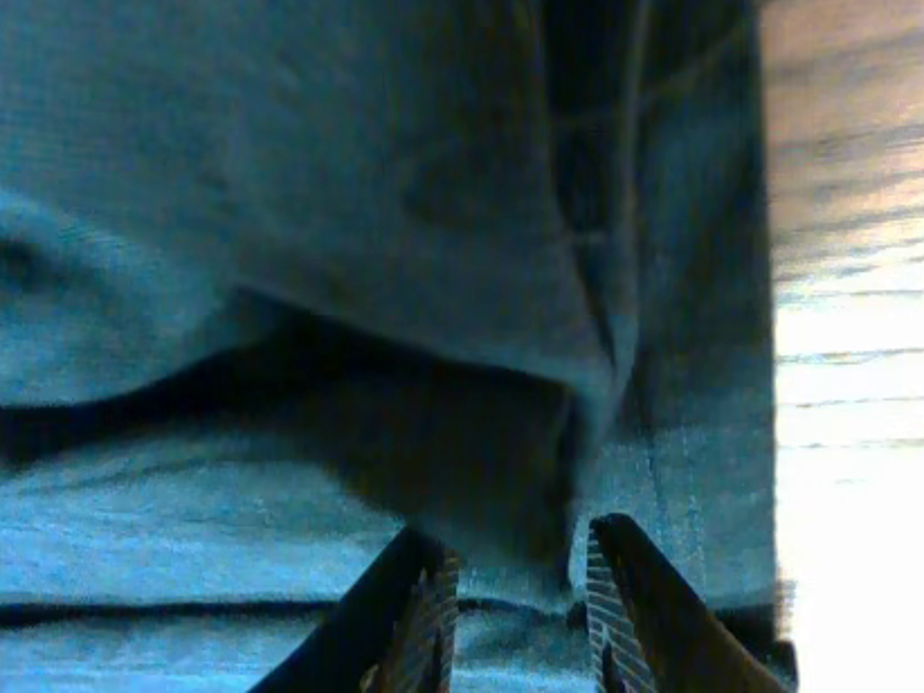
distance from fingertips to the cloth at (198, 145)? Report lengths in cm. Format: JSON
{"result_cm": 6.2}
